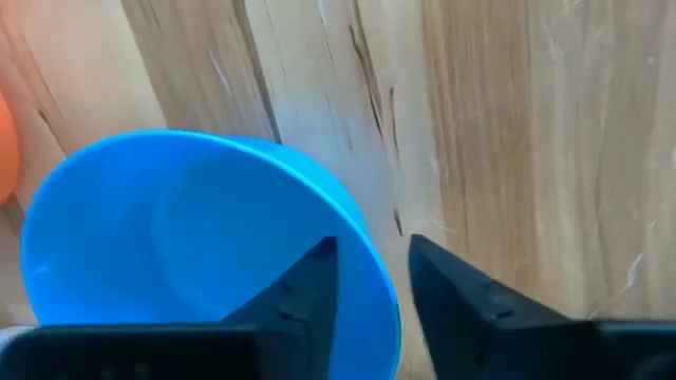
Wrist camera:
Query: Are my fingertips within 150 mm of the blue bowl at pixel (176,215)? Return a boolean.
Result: true
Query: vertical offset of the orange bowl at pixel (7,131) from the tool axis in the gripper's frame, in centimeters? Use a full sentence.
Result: The gripper's vertical error to the orange bowl at pixel (7,131), expressed in its own frame, is 2.8 cm up.
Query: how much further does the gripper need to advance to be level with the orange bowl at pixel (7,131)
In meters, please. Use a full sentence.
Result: The fingertips would draw level with the orange bowl at pixel (7,131) after a forward move of 0.048 m.
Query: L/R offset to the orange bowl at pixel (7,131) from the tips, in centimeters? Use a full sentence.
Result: To be in line with the orange bowl at pixel (7,131), the fingertips should slide 15.3 cm to the left.
